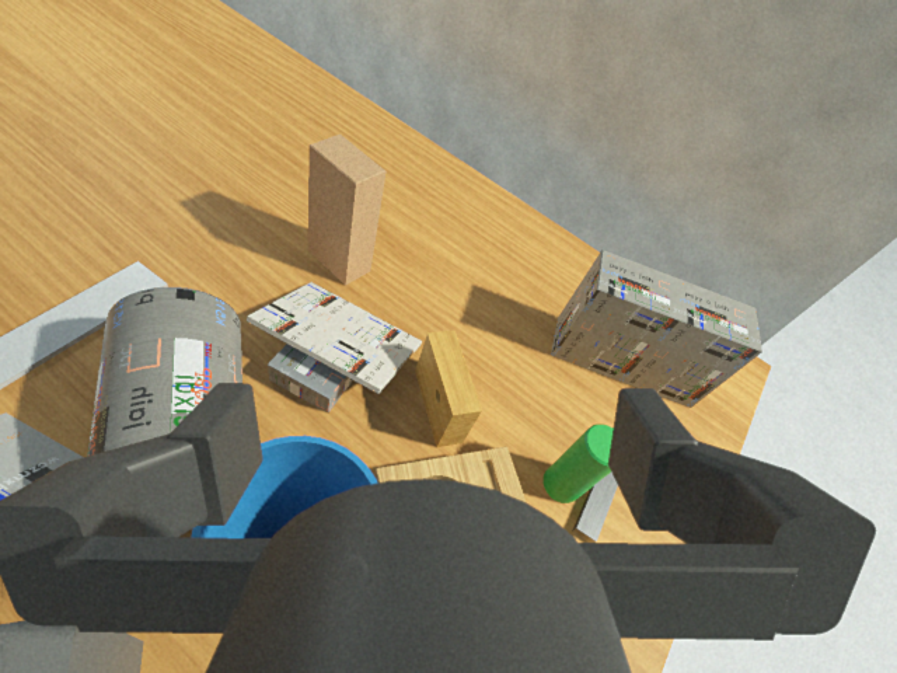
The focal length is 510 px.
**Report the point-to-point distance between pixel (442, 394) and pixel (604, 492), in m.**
roughly 0.135 meters

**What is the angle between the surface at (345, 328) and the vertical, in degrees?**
roughly 66°

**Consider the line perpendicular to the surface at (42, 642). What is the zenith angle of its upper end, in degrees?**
roughly 0°

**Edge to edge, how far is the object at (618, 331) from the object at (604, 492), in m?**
roughly 0.075 meters

